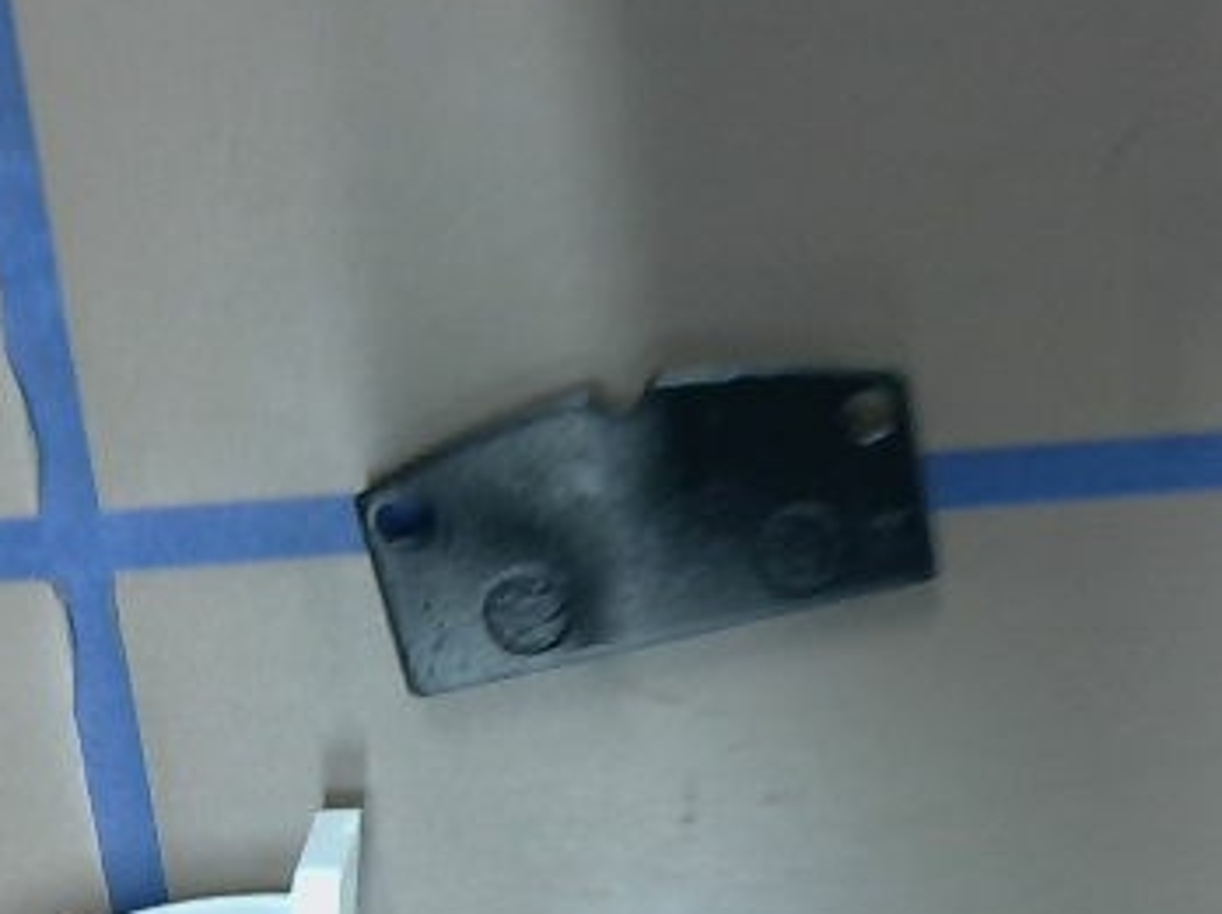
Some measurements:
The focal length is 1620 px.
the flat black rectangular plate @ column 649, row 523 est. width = 4.0 cm.
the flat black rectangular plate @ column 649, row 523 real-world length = 8.9 cm.
